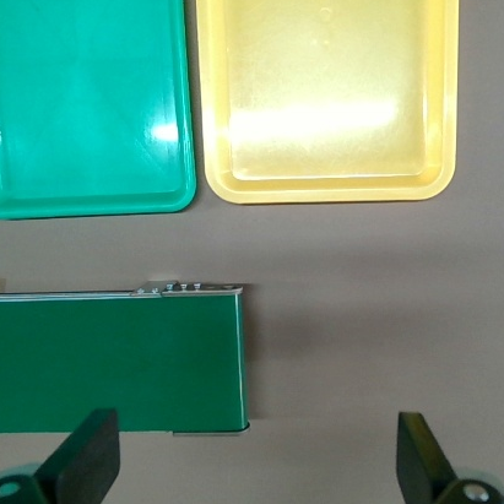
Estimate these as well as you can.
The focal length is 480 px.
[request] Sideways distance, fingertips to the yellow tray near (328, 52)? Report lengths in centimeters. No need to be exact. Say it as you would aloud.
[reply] Five centimetres to the right.
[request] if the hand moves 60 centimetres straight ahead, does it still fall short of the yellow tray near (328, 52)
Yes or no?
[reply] No.
